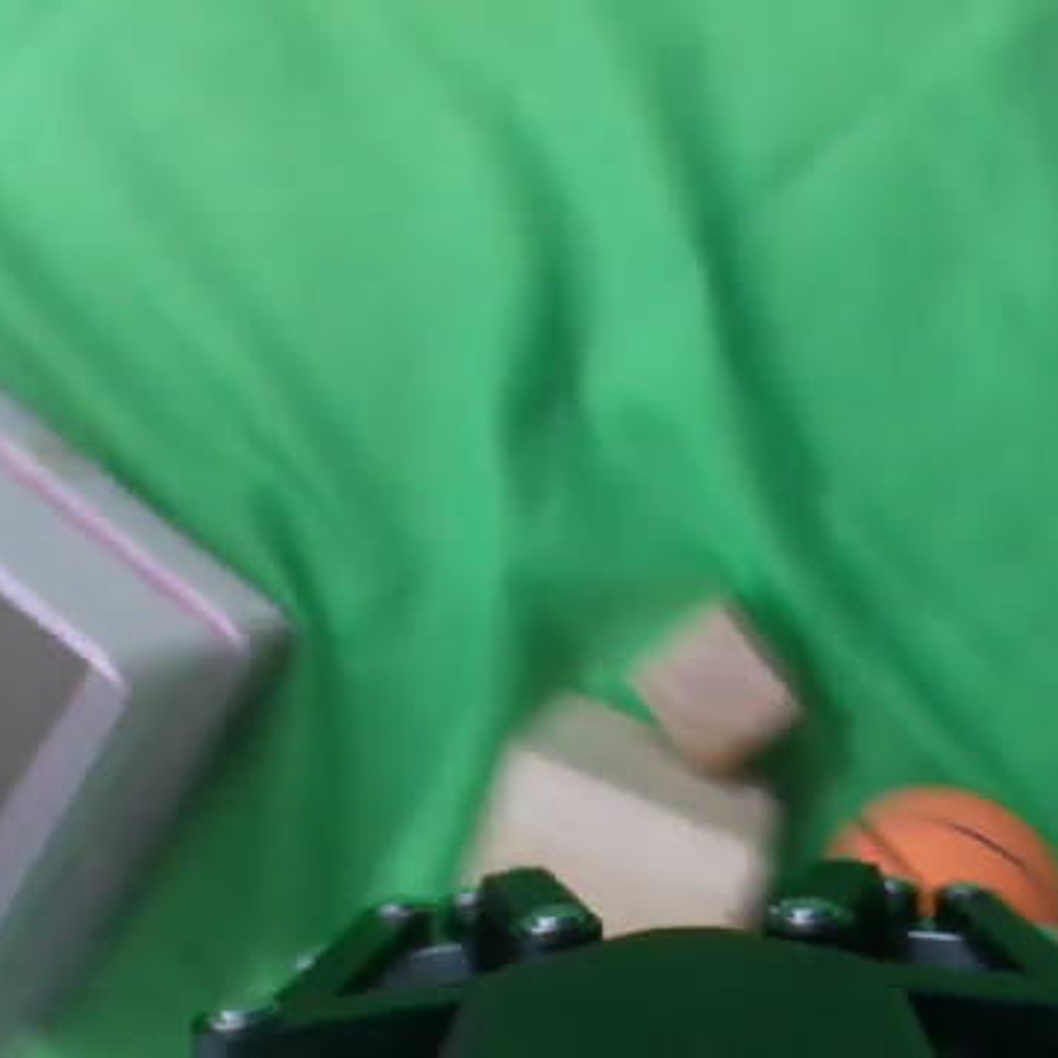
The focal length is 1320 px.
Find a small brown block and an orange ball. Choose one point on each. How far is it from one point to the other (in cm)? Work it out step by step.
Small brown block: pixel (718, 700), depth ≈ 32.7 cm
Orange ball: pixel (936, 836), depth ≈ 30.1 cm
Offset across the image ≈ 5.6 cm
Depth offset = 32.7 - 30.1 = 2.6 cm
Distance = √(offset across the image² + depth offset²) = √(5.6² + 2.6²) = 6.2 cm
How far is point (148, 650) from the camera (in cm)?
31.0
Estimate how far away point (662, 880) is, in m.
0.301
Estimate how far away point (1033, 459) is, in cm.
34.1
